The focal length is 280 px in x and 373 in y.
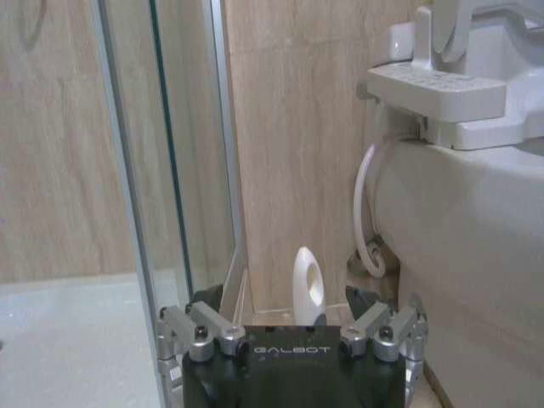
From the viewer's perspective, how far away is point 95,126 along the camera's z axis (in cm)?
80.2

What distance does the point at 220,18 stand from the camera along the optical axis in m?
0.713

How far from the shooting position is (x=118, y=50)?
1.045 ft

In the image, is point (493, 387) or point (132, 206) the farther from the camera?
point (493, 387)

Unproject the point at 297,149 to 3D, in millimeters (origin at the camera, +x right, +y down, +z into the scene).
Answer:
(64, -118, 764)

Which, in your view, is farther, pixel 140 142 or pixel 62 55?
pixel 62 55

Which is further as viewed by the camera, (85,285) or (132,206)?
(85,285)

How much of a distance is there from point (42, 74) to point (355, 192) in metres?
0.896

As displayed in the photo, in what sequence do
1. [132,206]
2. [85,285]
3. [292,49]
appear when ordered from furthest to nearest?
[85,285] → [292,49] → [132,206]

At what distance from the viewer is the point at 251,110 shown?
0.770m

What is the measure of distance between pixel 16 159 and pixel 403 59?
1.080m

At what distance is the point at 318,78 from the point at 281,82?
98mm

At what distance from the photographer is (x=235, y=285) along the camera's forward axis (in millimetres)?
695

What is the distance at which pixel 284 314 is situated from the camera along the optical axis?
0.829 metres

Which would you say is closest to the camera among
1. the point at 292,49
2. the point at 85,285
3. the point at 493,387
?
the point at 493,387

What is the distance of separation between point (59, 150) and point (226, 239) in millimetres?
569

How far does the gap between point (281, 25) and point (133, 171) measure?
21.87 inches

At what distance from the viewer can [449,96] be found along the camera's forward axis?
0.910ft

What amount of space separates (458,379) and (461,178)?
13.77 inches

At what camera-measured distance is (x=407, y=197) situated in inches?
19.92

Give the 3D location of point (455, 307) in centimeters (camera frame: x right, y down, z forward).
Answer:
(35.2, 14.8, 53.2)

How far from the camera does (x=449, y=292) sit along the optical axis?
0.452 m

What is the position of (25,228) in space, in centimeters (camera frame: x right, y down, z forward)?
(-78.1, 5.2, 86.2)
